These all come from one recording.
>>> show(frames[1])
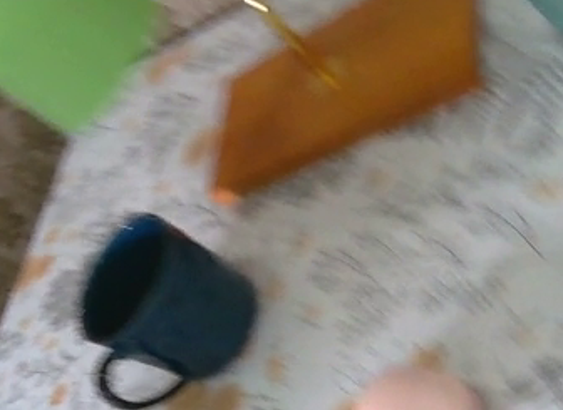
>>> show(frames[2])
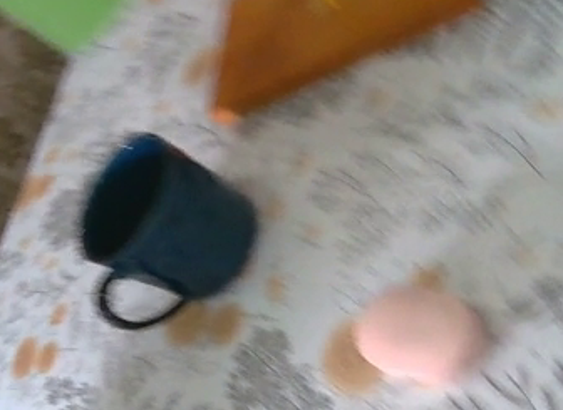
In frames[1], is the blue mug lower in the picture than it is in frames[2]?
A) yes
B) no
A
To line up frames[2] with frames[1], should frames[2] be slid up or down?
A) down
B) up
A
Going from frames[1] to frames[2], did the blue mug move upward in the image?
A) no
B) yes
B
